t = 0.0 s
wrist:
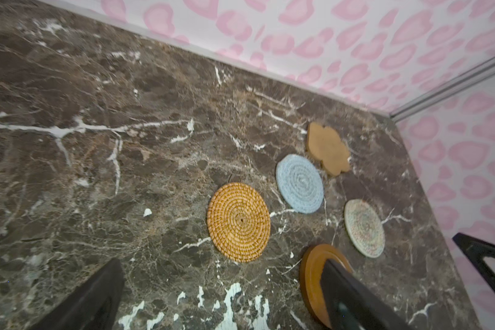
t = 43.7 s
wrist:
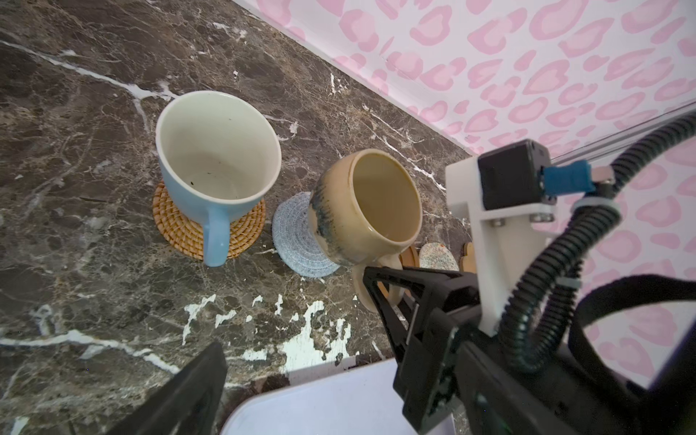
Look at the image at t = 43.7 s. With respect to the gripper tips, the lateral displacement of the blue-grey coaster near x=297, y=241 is two inches left.
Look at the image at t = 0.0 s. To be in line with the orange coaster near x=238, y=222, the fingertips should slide one inch right.
